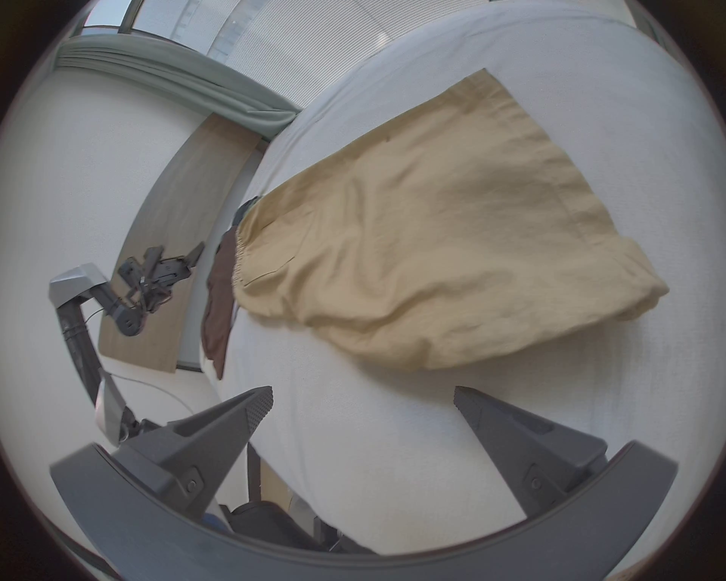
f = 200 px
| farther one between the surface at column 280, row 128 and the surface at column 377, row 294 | the surface at column 280, row 128 |
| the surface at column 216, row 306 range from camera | 446 millimetres |
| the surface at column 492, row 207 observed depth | 109 millimetres |
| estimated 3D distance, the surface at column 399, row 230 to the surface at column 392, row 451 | 160 millimetres |
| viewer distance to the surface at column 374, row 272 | 138 millimetres |
